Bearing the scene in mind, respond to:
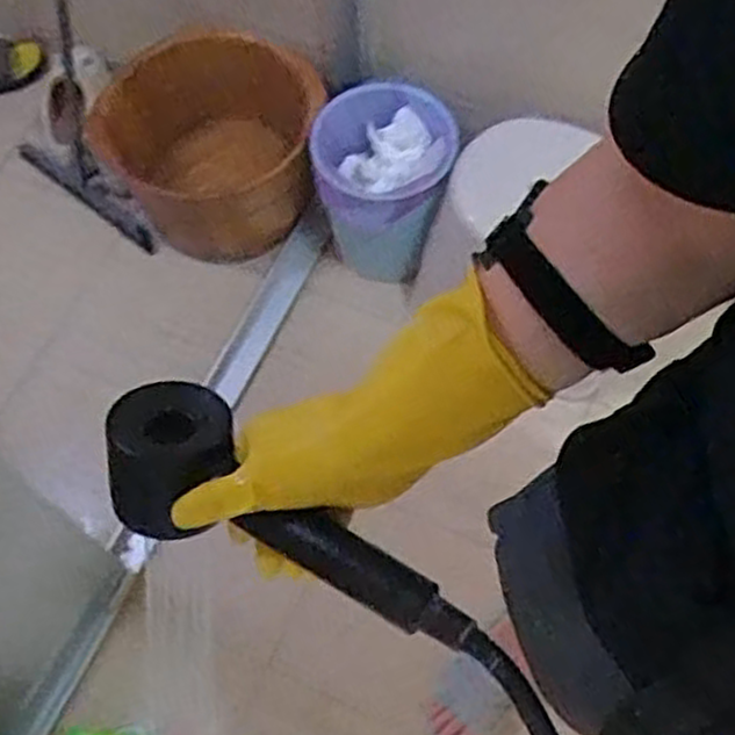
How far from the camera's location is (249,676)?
4.317 ft

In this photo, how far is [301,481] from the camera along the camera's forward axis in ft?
1.633

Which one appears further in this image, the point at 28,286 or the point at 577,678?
the point at 28,286

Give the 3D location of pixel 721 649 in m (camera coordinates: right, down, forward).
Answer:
(0.169, 0.135, 0.417)

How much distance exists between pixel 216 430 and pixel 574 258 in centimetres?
25.6

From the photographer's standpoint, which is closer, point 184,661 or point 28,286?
point 184,661

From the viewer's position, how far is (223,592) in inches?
53.28

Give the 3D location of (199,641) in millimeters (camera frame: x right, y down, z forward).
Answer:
(-254, 414, 1329)

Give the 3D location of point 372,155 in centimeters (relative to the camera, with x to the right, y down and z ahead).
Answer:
(0.8, -35.0, 144.2)

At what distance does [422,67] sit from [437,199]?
0.732 ft

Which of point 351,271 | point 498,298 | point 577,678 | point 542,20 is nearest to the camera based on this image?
point 498,298

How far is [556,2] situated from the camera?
4.593ft

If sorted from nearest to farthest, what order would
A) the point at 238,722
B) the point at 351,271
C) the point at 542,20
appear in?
the point at 238,722, the point at 542,20, the point at 351,271

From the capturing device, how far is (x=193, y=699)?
1293 mm

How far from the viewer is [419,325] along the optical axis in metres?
0.452

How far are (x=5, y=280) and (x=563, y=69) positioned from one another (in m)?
1.068

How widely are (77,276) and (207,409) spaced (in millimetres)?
1149

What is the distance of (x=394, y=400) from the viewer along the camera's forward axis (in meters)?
0.464

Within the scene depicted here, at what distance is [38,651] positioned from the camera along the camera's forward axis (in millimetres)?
1263

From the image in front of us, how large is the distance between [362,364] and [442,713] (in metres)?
0.599

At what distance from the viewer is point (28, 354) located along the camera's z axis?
1563mm

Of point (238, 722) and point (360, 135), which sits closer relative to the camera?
point (238, 722)

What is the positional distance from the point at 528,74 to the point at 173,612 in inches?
41.51
